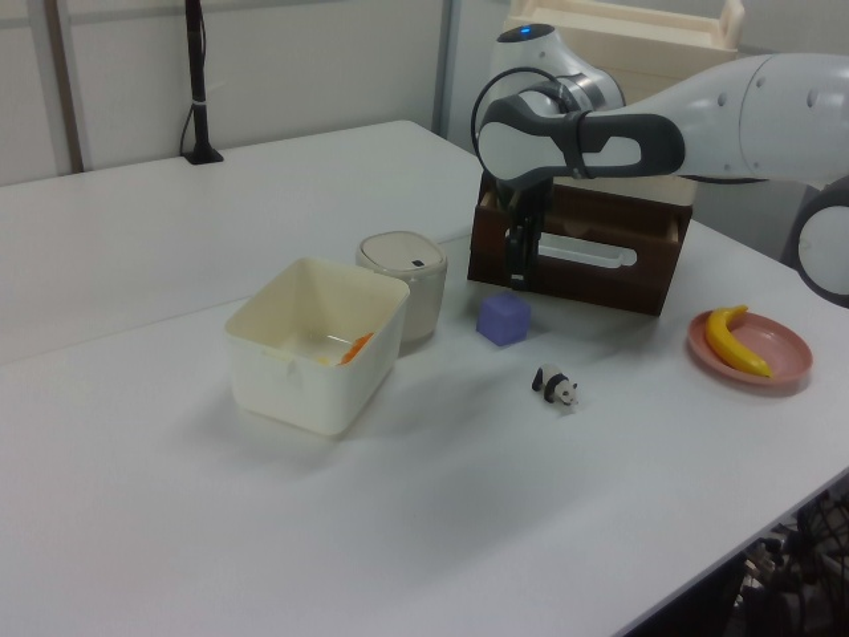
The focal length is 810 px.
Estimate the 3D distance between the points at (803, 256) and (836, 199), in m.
0.049
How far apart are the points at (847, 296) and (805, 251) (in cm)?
4.5
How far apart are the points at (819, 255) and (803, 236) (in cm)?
2.3
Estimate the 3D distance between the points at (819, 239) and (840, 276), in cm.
3.1
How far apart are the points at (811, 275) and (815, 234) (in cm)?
3.4
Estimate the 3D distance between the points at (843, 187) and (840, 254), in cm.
5.2
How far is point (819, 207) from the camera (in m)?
0.612
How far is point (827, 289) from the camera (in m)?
0.616
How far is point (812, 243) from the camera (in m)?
0.611
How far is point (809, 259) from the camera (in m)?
0.617
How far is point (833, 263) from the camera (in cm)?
59.7
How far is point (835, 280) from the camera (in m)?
0.603
